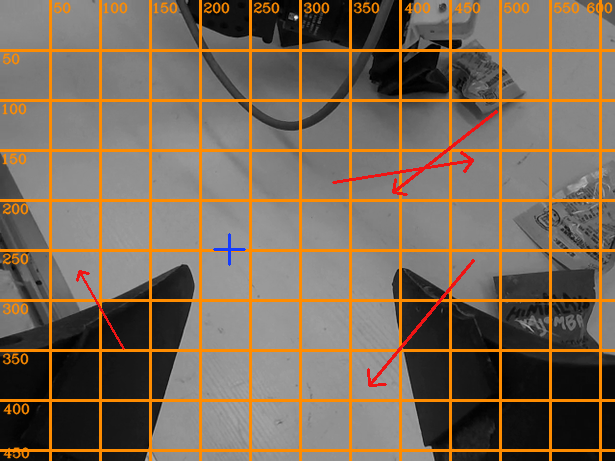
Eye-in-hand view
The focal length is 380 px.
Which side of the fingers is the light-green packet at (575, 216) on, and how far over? 268 mm to the right.
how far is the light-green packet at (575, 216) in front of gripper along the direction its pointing Approx. 166 mm.
